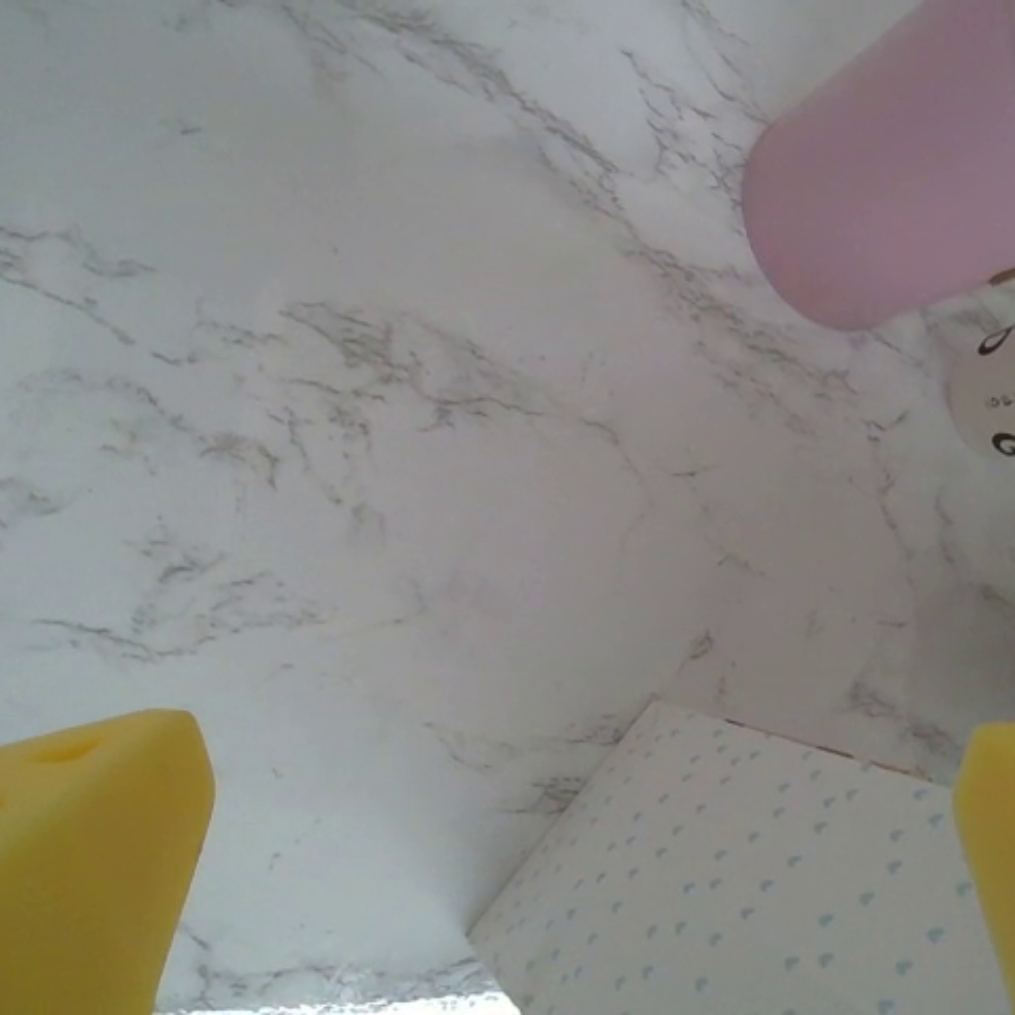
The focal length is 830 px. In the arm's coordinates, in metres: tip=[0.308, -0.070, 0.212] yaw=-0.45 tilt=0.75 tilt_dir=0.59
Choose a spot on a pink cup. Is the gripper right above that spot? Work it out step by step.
Pink cup: at (975, 149)
Where the gripper would land: (329, 657)
Offset right in the image ≈ 0.179 m
Offset up in the image ≈ 0.168 m
Image right, in the arm's axes = (cos(yaw), sin(yaw)) = (cos(-0.45), sin(-0.45)) = (0.900, -0.435)
Image up, in the arm's axes = (-sin(yaw), cos(yaw)) = (0.435, 0.900)
Move = offset right × image right + offset up × image up = 0.179 × (0.900, -0.435) + 0.168 × (0.435, 0.900) = (0.234, 0.073) m
Goal = tip + move = (0.308, -0.070) + (0.234, 0.073) = (0.542, 0.003) m
Length of the move = √(0.234² + 0.073²) = 0.245 m
Lined up (within 0.02 m)? 0.245 ≥ 0.02, so no
